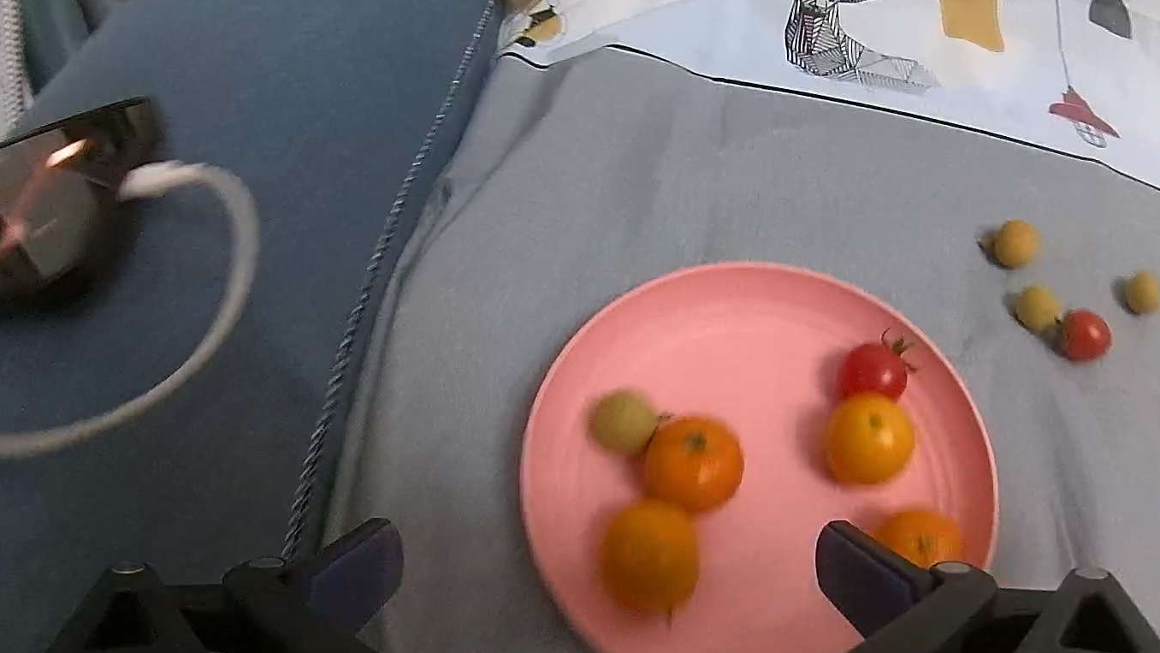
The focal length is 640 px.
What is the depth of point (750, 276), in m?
0.290
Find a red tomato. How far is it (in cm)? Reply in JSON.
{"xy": [1085, 333], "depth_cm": 28.0}
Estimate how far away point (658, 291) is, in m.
0.283
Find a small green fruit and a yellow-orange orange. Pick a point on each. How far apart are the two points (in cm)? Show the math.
Small green fruit: pixel (623, 425), depth ≈ 25.1 cm
Yellow-orange orange: pixel (871, 440), depth ≈ 23.7 cm
Difference across the image ≈ 9.8 cm
Depth difference = 25.1 - 23.7 = 1.4 cm
Straight-line distance = sqrt(difference across the image^2 + depth difference^2) = sqrt(9.8^2 + 1.4^2) = 9.9 cm
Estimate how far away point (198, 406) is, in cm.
16.0
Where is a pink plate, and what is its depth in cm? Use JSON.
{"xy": [717, 314], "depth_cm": 29.1}
